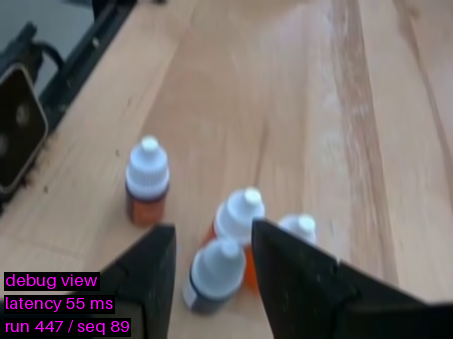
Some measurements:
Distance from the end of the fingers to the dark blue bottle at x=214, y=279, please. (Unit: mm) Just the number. 16
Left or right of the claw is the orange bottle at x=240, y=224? right
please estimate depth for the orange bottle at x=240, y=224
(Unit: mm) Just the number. 119
